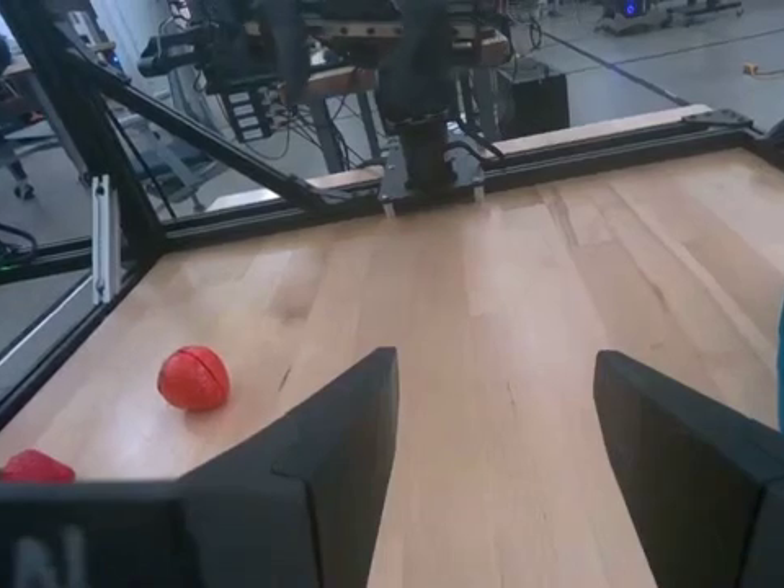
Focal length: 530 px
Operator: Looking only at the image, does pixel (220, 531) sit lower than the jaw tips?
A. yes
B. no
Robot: A.
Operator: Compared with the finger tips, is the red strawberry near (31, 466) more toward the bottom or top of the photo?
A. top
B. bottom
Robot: B.
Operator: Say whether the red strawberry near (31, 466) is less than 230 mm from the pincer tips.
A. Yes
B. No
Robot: B.
